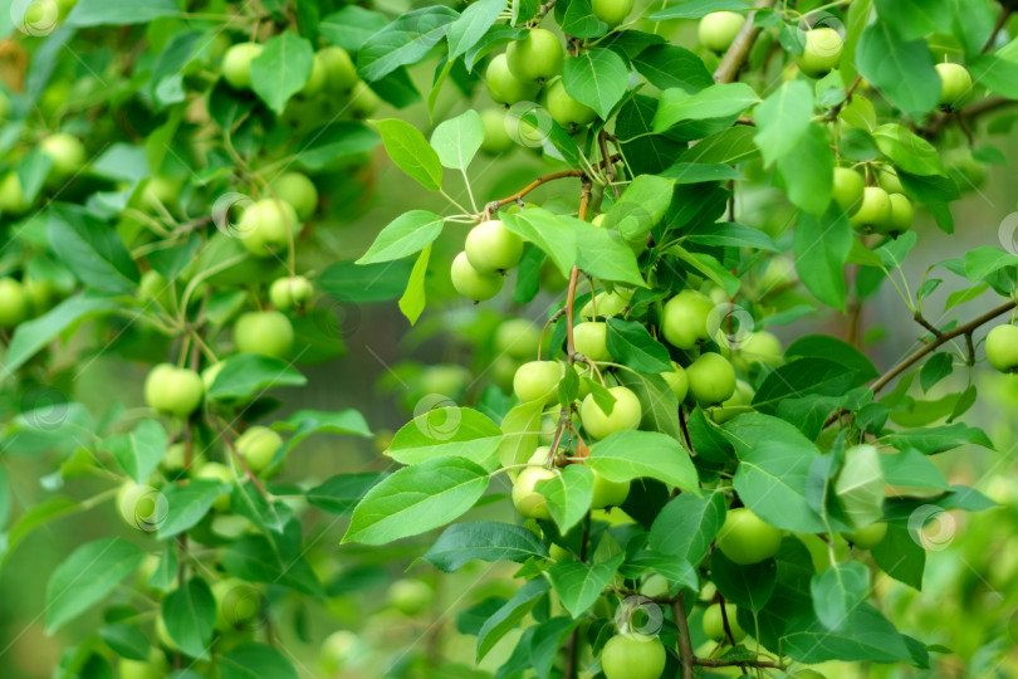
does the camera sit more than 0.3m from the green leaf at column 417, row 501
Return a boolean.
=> true
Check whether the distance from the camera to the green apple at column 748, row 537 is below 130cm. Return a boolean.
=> true
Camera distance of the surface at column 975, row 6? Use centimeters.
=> ~64.6cm
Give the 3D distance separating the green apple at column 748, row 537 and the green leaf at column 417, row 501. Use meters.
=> ~0.157m
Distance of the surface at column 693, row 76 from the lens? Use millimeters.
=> ~725mm
